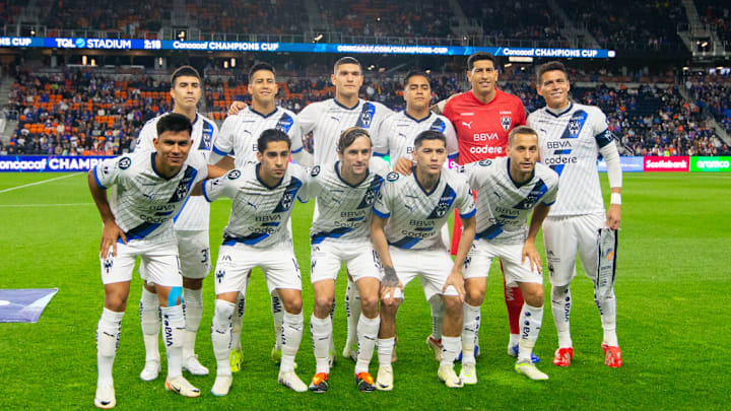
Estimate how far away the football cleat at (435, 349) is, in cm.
553.9
